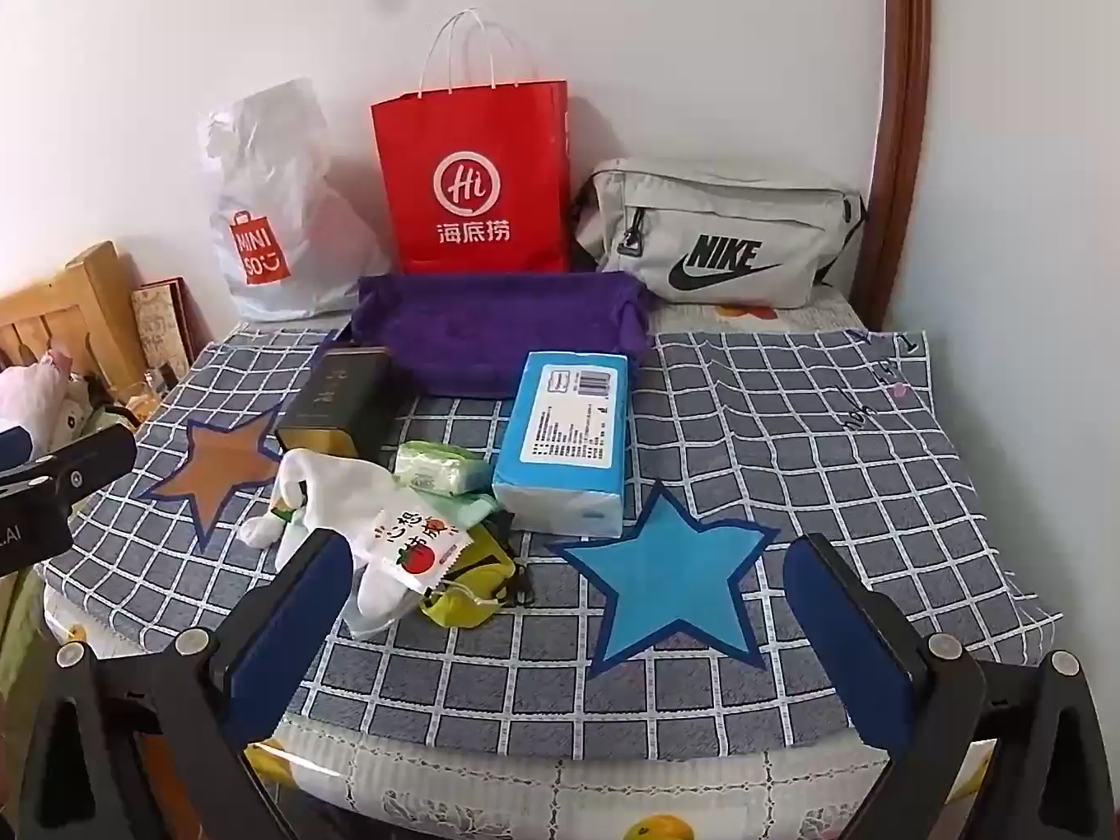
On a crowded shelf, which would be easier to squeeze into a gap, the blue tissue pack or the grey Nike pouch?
The blue tissue pack.
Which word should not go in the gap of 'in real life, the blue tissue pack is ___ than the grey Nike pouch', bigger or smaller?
Bigger.
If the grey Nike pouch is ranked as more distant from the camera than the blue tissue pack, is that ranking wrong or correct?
Correct.
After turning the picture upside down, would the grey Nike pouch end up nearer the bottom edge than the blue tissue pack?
Yes.
